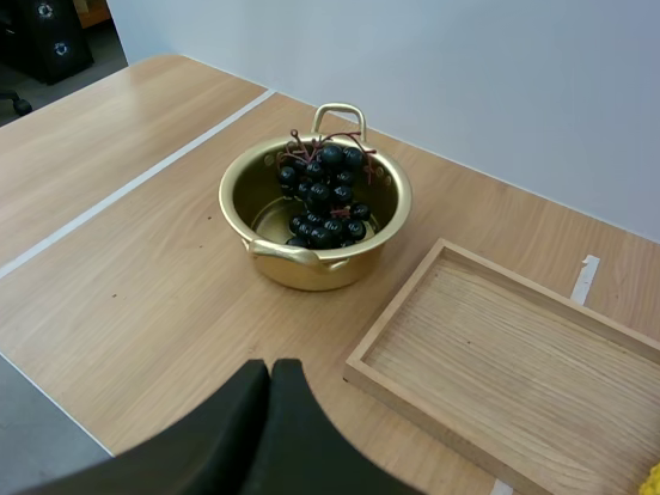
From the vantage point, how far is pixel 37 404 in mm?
1132

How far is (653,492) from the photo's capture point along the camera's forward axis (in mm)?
269

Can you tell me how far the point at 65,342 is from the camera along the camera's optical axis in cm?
37.2

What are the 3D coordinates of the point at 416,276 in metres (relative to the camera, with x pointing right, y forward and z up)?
(0.075, 0.402, -0.025)

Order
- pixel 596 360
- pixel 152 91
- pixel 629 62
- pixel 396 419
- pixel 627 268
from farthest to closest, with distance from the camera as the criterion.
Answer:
pixel 152 91 > pixel 627 268 > pixel 629 62 > pixel 596 360 > pixel 396 419

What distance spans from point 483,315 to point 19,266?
0.42 meters

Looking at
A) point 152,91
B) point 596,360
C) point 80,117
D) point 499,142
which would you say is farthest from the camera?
point 152,91

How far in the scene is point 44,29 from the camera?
2067 mm

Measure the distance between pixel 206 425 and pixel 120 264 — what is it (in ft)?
1.30

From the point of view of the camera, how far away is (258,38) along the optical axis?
24.18 inches

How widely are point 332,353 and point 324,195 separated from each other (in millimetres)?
139

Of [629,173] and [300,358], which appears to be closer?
[300,358]

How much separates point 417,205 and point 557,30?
20.2 centimetres

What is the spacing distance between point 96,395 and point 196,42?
0.55 m

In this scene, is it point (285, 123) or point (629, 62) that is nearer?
point (629, 62)

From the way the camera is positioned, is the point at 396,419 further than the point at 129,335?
No

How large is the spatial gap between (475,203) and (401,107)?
14.8 cm

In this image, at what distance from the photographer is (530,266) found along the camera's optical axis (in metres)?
0.45

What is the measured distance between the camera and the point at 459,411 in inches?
13.19

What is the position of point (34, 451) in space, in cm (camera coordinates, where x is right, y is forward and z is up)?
(-69.1, 105.6, -47.6)

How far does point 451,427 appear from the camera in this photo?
31.2cm

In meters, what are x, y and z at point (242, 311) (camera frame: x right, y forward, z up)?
(-0.076, 0.400, -0.055)

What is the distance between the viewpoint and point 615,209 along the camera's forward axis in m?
0.48
